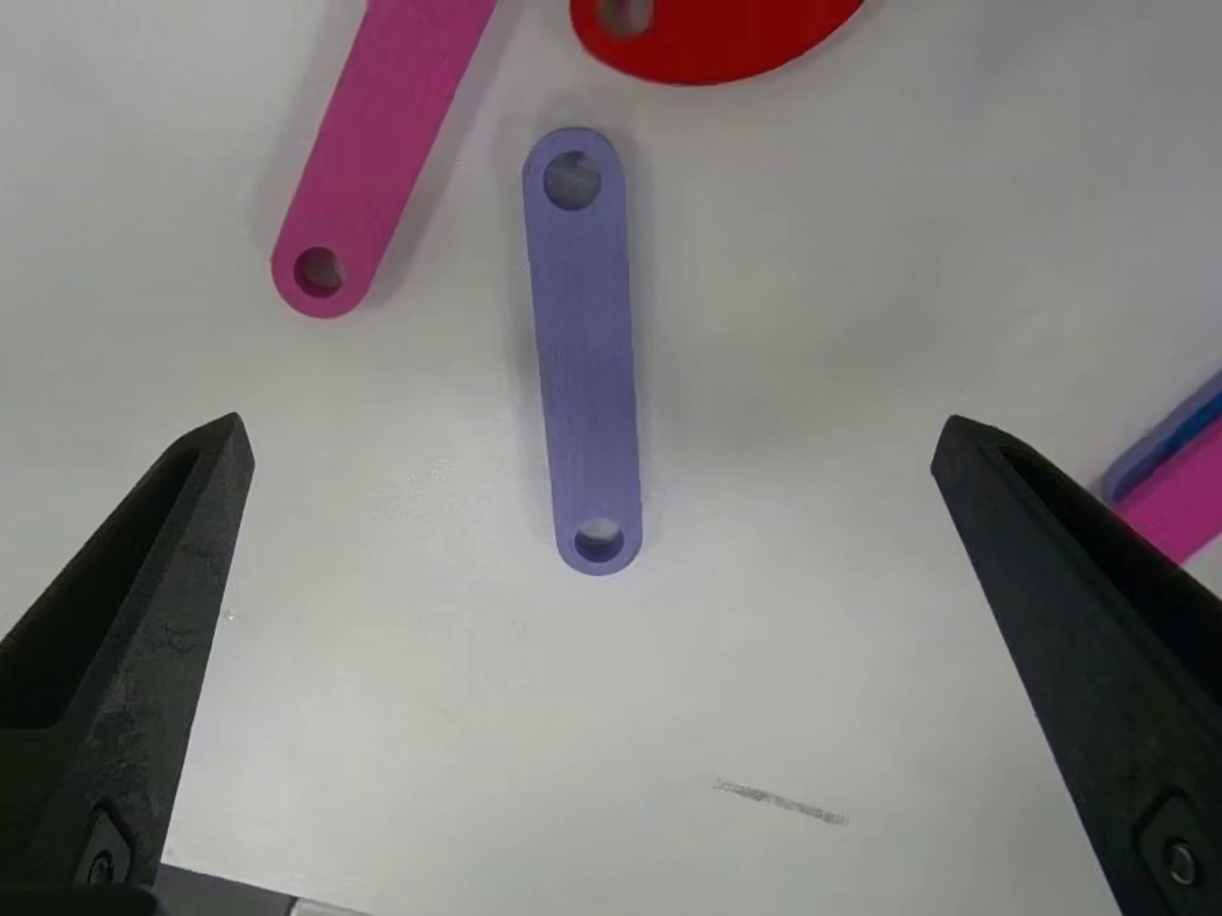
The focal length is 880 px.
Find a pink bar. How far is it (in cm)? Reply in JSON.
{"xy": [387, 70], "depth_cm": 14.6}
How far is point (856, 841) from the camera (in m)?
0.23
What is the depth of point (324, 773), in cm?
21.4
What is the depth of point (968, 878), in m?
0.23
